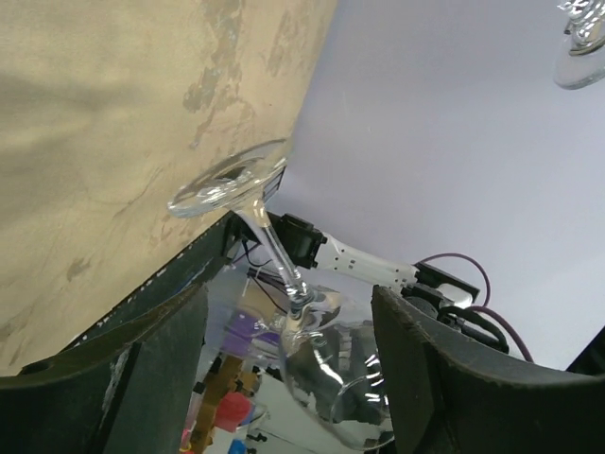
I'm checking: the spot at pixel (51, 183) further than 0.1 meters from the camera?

yes

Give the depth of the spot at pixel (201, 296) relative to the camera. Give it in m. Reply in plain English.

The camera is 0.139 meters from the spot at pixel (201, 296).

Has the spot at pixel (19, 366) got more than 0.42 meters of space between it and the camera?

no

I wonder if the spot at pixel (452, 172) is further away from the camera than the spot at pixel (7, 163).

yes

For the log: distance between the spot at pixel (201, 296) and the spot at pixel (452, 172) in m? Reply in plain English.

That's roughly 0.850 meters.

